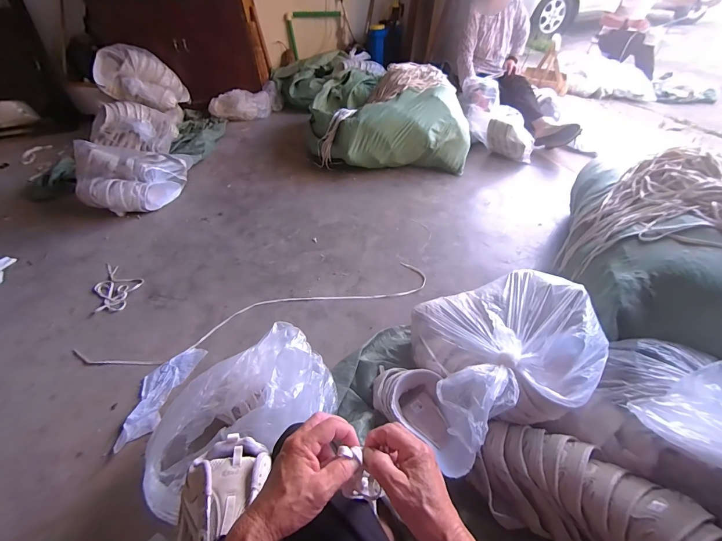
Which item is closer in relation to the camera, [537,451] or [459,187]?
[537,451]

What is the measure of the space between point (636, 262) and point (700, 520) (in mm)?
527

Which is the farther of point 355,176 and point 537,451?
point 355,176

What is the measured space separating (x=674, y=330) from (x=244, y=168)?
1.973m

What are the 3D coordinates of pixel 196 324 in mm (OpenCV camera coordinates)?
(-575, 187, 1148)

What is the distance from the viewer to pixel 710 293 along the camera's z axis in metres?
0.711

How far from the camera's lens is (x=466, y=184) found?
68.34 inches

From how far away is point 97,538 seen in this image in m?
0.728

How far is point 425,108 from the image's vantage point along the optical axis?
167.1 cm

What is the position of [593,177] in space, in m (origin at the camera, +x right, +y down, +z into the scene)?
(0.802, -0.322, 1.137)

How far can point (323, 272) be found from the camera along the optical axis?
4.228 ft

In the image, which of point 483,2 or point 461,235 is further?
point 483,2

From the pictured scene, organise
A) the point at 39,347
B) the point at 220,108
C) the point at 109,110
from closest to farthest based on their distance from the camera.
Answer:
the point at 39,347 → the point at 109,110 → the point at 220,108

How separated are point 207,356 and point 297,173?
1167 millimetres

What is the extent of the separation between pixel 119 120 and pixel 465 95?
82.48 inches

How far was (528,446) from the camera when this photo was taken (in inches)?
27.69

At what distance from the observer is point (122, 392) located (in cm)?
97.6

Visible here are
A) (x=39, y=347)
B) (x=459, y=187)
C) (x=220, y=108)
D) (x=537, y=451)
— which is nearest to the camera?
(x=537, y=451)

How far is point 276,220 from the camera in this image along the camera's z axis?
5.147 feet

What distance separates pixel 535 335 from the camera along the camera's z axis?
0.738m

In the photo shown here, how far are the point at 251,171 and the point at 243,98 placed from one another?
0.907 meters

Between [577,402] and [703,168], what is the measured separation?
0.792 metres

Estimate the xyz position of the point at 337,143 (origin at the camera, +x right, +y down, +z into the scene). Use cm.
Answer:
(-12.5, -67.3, 173.5)
